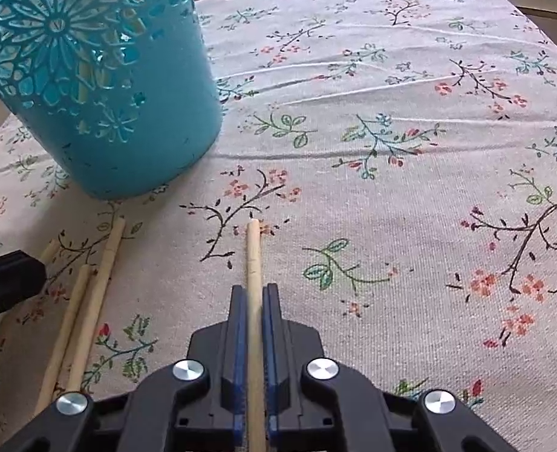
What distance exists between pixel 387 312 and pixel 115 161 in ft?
0.447

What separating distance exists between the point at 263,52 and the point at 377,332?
212mm

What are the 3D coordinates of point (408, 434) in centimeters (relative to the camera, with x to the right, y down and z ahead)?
(2.8, 4.4, 6.6)

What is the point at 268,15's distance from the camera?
0.291 metres

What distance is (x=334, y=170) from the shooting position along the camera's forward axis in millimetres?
165

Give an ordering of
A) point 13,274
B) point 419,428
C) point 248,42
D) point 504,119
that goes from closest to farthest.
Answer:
1. point 419,428
2. point 13,274
3. point 504,119
4. point 248,42

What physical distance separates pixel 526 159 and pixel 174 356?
0.561 feet

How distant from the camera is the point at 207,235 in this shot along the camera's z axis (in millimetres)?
158

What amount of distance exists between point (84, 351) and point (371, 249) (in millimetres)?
122

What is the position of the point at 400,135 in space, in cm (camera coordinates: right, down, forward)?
(5.9, -4.3, 16.9)

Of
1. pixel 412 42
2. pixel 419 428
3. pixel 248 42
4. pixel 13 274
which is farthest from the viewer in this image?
pixel 248 42

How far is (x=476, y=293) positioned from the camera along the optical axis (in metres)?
0.114

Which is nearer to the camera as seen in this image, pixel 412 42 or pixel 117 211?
pixel 117 211

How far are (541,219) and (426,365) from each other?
0.076 m

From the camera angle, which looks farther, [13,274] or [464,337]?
[13,274]

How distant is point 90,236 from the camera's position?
0.571ft

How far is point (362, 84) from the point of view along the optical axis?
0.200 metres

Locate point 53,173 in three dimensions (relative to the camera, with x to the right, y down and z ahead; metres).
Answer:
(-0.153, -0.034, 0.219)

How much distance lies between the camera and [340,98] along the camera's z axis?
0.196 metres

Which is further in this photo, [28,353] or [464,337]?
[28,353]

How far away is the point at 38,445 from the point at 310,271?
106 mm

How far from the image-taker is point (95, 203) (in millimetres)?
189

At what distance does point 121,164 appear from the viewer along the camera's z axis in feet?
0.544
